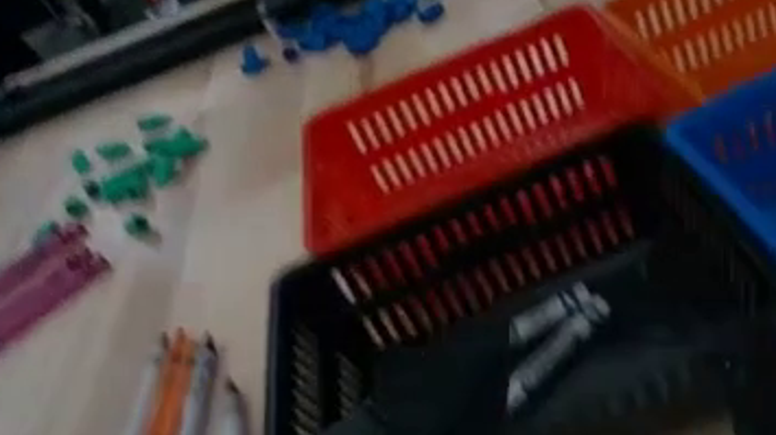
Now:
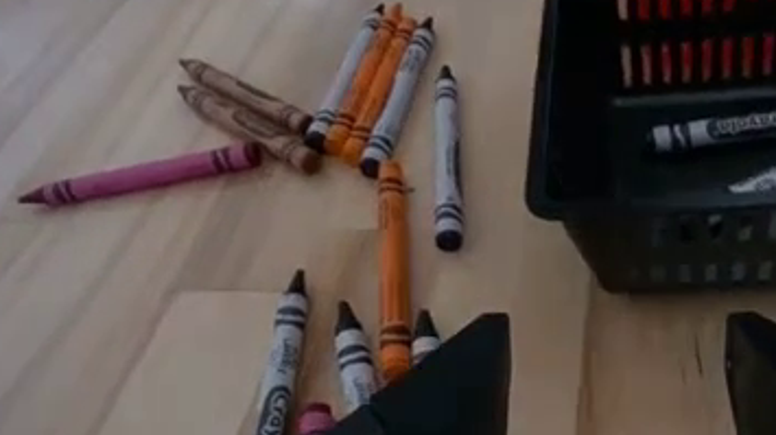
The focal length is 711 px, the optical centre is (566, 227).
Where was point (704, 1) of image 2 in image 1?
[411, 264]
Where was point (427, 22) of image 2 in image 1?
[207, 340]
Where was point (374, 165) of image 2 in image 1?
out of view
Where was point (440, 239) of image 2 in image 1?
out of view
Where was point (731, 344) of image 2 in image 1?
on the gripper
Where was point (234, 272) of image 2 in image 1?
out of view
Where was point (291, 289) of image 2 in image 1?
out of view
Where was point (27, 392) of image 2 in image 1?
out of view
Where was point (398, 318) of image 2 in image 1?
out of view
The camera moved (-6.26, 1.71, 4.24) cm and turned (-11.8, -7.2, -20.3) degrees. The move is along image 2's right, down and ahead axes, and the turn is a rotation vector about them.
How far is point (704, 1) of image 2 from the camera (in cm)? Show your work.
In image 1: (411, 264)
Lens distortion: small
Corrected for the turn = (411, 264) rotated by (11.8, 7.2, 20.3) degrees = (522, 80)
Disparity in x = 522 - 704 = -182 px
Pixels from centre = 522 - 566 = -44 px
Depth = (focal length · move right - pixels from centre · move ahead) / disparity = (711 · (-6.26) - (-44) · 4.24) / (-182) = (-4450.86 - (-186.56)) / (-182) = -4264.3 / (-182) = 23.4 cm
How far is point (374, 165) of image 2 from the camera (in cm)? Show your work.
In image 1: out of view, so can't triangulate
Estimated depth ≈ 24.8 cm
